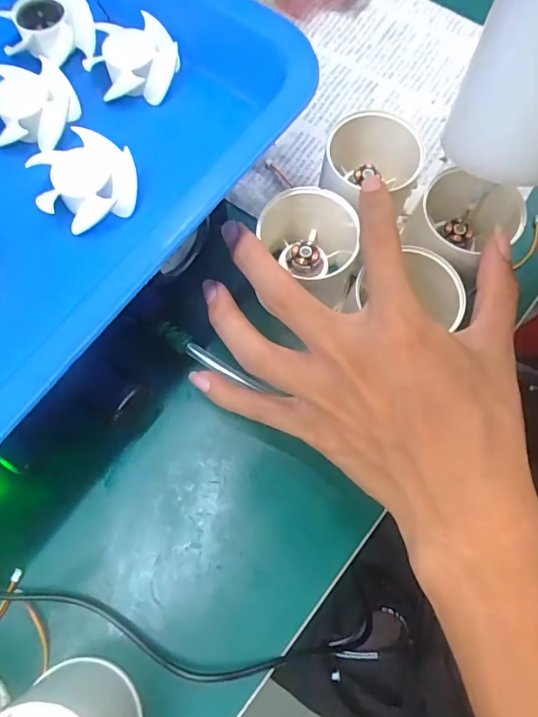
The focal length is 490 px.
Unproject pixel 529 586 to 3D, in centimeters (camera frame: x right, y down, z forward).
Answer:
(9.7, 8.5, 18.1)

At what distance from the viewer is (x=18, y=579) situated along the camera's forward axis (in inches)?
9.08

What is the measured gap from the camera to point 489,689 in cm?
18.6

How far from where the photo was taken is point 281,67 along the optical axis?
210 millimetres

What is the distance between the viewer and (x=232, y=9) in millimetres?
221

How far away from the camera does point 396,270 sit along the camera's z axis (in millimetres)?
203

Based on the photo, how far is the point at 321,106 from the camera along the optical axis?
316 millimetres

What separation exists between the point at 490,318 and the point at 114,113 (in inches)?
7.97

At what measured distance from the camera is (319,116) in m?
0.314

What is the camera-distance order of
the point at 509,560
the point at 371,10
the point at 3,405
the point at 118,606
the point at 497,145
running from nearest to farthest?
1. the point at 3,405
2. the point at 509,560
3. the point at 497,145
4. the point at 118,606
5. the point at 371,10

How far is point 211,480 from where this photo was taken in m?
0.249

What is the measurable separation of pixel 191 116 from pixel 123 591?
9.08 inches

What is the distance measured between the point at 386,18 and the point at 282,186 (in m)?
0.154

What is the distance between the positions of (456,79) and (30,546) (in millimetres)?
382

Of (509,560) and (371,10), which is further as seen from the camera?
(371,10)

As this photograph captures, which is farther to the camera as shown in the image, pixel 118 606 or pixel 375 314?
pixel 118 606

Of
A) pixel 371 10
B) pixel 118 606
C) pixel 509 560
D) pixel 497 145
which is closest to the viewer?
pixel 509 560

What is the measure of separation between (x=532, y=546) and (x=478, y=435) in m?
0.045

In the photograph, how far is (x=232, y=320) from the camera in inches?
8.76

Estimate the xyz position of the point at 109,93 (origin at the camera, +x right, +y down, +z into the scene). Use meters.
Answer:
(-0.076, -0.126, 0.231)

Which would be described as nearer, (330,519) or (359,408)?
(359,408)

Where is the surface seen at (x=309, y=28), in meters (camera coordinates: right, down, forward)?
(0.028, -0.230, 0.338)

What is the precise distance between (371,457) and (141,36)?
22.4 centimetres
